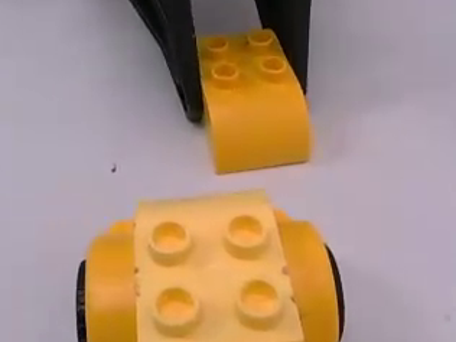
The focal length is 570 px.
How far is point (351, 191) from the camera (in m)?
0.181
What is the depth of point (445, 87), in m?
0.214
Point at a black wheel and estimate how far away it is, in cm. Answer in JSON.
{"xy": [81, 270], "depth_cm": 13.2}
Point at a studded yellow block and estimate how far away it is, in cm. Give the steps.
Position in the image: (257, 123)
Opposite edges: (205, 106), (302, 93)
Apparent size = √((302 - 205)² + (106 - 93)²) = 98 px
Physical size ≈ 3.2 cm
Depth = focal length · physical size / apparent size = 570 · 3.2 / 98 = 18.6 cm
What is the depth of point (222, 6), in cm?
25.7
